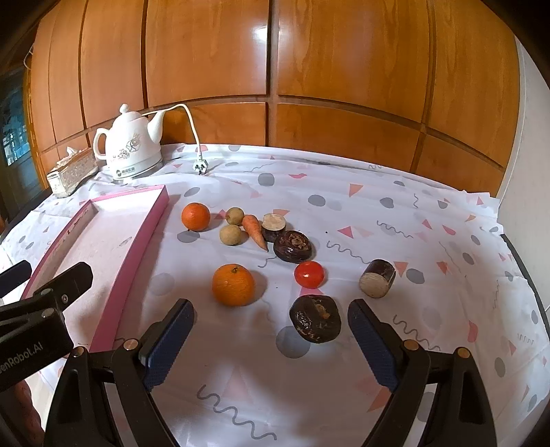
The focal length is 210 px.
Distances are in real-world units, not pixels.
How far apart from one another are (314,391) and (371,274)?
12.4cm

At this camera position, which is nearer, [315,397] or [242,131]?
[315,397]

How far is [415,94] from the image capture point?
31.6 centimetres

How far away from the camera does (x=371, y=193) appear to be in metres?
0.348

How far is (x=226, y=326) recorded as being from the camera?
0.174 metres

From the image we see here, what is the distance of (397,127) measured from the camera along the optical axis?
15.21 inches

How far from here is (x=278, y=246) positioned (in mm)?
238

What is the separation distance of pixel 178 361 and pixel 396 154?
576mm

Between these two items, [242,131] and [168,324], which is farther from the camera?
[242,131]

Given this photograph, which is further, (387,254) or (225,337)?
(387,254)

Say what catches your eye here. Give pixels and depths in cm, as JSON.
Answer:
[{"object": "carrot", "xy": [254, 231], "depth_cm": 26.3}, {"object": "red cherry", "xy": [309, 273], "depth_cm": 20.5}]

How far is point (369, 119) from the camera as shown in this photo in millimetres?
395

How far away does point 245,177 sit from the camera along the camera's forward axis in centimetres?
38.1

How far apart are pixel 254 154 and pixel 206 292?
375 mm

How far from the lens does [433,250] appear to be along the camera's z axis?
0.869 feet

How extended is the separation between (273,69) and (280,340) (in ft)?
1.702

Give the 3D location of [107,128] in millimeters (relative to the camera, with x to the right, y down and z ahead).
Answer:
(-583, -401, 512)

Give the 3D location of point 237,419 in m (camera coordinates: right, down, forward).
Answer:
(-0.023, 0.130, 0.111)
